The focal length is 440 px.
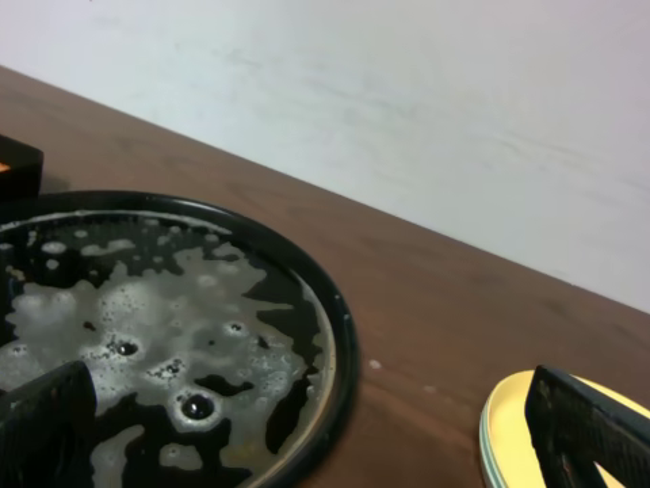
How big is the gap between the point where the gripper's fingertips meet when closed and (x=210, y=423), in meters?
0.208

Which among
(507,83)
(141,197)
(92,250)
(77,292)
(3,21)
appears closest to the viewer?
(77,292)

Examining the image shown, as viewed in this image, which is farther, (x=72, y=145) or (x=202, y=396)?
(x=72, y=145)

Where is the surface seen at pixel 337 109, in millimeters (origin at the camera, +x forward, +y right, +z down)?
(603, 17, -185)

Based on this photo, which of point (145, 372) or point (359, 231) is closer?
point (145, 372)

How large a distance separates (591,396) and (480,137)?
20.66 inches

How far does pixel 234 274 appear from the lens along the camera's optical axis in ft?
1.360

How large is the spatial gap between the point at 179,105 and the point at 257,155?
15.6cm

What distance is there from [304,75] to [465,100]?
21.6cm

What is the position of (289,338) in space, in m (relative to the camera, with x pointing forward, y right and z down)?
(0.358, -0.030, 0.077)

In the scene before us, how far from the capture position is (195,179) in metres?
0.578

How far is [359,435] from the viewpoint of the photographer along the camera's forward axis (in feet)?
0.978

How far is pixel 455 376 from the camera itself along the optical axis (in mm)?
374

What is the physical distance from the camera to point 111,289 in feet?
1.163

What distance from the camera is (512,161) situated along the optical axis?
555mm

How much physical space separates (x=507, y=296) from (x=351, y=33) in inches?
14.81

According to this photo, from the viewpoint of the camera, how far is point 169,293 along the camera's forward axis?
37.0 centimetres

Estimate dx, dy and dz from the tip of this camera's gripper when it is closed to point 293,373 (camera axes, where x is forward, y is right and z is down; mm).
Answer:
(232, -19, 62)

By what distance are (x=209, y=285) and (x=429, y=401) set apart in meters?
0.209

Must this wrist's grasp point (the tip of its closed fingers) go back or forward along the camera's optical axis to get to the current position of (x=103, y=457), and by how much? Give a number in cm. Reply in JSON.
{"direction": "forward", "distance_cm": 14.4}

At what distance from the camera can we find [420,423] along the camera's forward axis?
0.321 metres

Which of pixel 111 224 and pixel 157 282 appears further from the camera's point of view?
pixel 111 224

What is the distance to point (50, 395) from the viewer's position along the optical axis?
79 mm

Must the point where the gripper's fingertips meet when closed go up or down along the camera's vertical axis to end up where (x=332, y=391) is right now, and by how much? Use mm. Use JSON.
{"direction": "down", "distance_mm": 71}

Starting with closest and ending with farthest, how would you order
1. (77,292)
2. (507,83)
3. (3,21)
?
(77,292) → (507,83) → (3,21)

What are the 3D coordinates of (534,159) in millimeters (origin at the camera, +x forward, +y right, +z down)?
(547, 255, -103)

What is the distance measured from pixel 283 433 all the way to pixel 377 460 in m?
0.063
